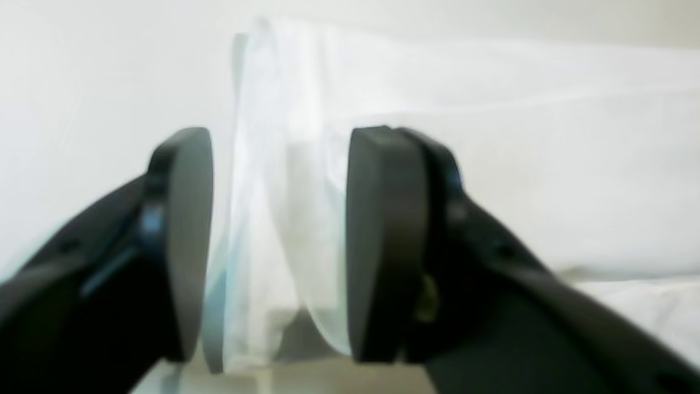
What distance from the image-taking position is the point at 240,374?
0.627 feet

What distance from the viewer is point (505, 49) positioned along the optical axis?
0.230 metres

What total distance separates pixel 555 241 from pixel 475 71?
7.6 centimetres

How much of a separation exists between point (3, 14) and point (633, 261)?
0.258m

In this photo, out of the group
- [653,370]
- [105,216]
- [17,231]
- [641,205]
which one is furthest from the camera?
[641,205]

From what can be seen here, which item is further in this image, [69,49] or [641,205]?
[641,205]

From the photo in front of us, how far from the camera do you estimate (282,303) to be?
0.192 m

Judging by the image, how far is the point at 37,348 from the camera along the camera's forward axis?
0.066 metres

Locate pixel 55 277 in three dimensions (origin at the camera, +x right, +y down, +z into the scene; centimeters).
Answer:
(-4.1, 1.1, 7.2)

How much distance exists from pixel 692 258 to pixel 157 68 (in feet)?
0.782

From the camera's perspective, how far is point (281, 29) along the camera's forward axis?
0.199 meters

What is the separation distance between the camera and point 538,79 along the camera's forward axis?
23.3 centimetres

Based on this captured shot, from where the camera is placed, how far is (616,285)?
24.1 centimetres

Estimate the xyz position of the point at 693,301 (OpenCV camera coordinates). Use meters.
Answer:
(0.152, 0.047, 0.254)

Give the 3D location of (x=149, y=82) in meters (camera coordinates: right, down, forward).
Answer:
(-0.070, -0.040, 0.184)

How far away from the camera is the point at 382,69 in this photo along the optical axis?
211 mm

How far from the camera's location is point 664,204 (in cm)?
24.7

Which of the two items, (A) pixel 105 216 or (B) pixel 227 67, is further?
(B) pixel 227 67

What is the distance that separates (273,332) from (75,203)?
0.082 meters

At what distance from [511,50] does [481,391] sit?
0.178m

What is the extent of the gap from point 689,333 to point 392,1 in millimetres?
195

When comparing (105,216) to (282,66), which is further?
(282,66)

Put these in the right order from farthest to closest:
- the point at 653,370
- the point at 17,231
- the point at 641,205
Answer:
the point at 641,205 > the point at 17,231 > the point at 653,370
